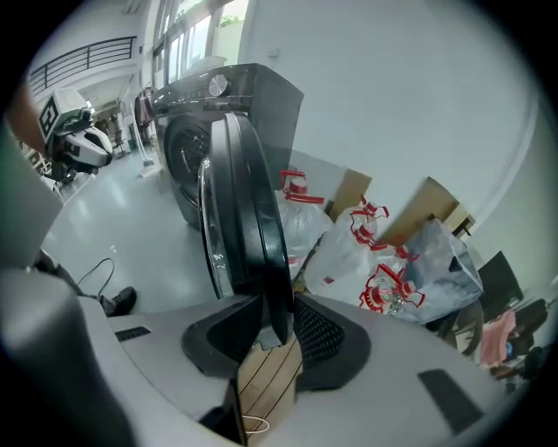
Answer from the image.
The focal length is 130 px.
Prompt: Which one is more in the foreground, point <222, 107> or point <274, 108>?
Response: That's point <222, 107>.

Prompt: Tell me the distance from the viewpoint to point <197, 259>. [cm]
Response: 72.0 cm, roughly.

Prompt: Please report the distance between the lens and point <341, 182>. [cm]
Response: Estimated at 91.8 cm.

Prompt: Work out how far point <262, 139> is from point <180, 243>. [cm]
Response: Around 81.9 cm, point to point.

